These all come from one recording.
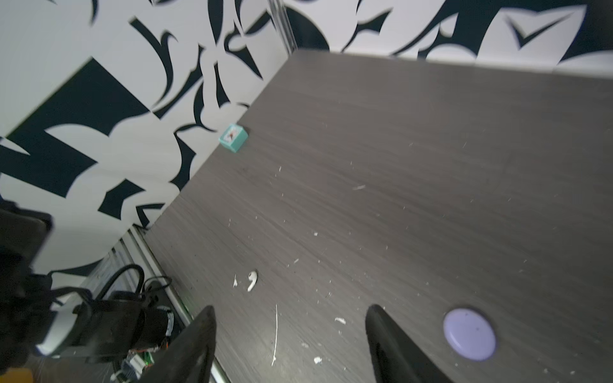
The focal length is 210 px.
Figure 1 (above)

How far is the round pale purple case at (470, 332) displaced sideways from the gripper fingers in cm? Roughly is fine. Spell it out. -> right: twenty-one centimetres
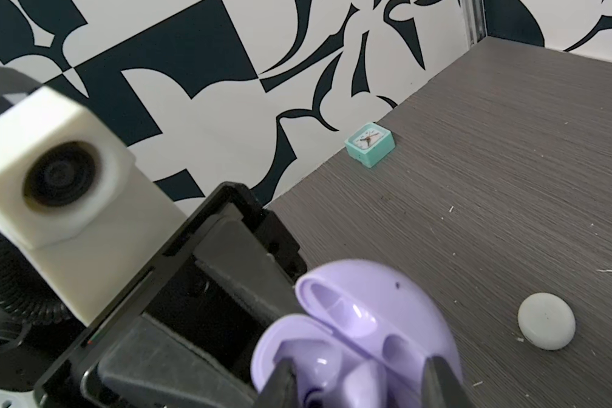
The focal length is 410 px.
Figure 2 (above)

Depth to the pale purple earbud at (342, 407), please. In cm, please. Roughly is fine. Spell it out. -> nine centimetres
